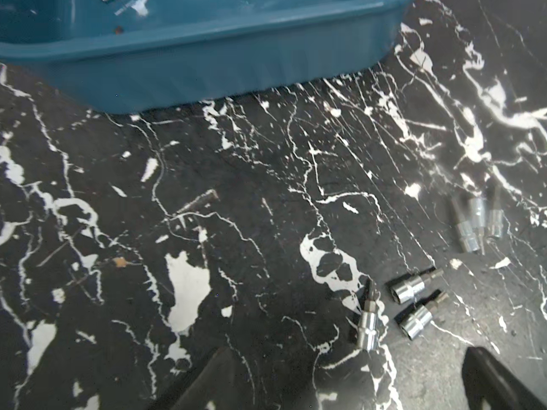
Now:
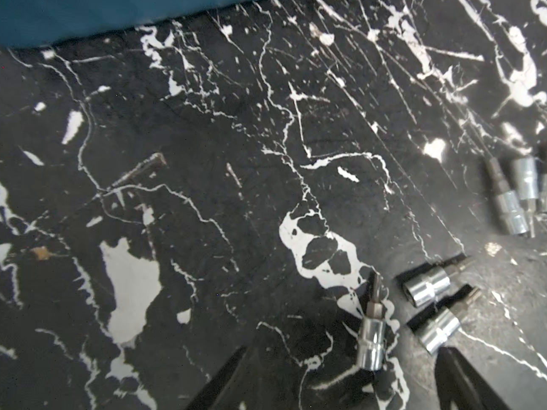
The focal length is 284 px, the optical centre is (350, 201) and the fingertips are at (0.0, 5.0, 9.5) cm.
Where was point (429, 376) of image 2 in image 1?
[411, 359]
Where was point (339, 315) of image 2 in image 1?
[344, 312]
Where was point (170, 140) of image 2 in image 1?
[221, 180]
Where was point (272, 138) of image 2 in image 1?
[296, 181]
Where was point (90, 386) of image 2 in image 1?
[151, 365]
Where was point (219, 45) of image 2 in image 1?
[259, 114]
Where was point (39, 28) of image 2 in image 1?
[134, 101]
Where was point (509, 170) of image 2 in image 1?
[465, 206]
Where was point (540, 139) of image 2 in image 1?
[488, 185]
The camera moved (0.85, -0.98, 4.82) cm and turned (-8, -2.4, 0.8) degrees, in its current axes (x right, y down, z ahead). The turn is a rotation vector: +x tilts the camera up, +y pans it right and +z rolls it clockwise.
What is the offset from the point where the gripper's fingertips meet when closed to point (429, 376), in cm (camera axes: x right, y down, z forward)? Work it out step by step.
Same point in image 1: (411, 359)
Lens distortion: small
Without the rotation = (411, 359) rotated by (8, 2.4, -0.8) degrees = (421, 311)
Disparity in y = 311 - 376 = -65 px
Pixels from centre = 311 - 201 = 110 px
Depth = (focal length · move down - pixels from centre · move ahead) / disparity = (284 · (-0.98) - 110 · 4.82) / (-65) = (-278.32 - 530.2) / (-65) = -808.52 / (-65) = 12.4 cm
Right of the camera ≈ 3.5 cm
Down from the camera ≈ 7.2 cm
Offset = (right, down, depth) - fingertips = (3.5, 7.2, 12.4) - (0.0, 5.0, 9.5) = (3.5, 2.2, 2.9) cm
Between the fingers? no
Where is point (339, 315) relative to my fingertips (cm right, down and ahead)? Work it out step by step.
Same point in image 1: (344, 312)
Lens distortion: small
Without the rotation = (344, 312) rotated by (8, 2.4, -0.8) degrees = (357, 268)
Disparity in y = 268 - 315 = -47 px
Pixels from centre = 268 - 201 = 67 px
Depth = (focal length · move down - pixels from centre · move ahead) / disparity = (284 · (-0.98) - 67 · 4.82) / (-47) = (-278.32 - 322.94) / (-47) = -601.26 / (-47) = 12.8 cm
Right of the camera ≈ -0.5 cm
Down from the camera ≈ 4.8 cm
Offset = (right, down, depth) - fingertips = (-0.5, 4.8, 12.8) - (0.0, 5.0, 9.5) = (-0.5, -0.2, 3.3) cm
Between the fingers? no
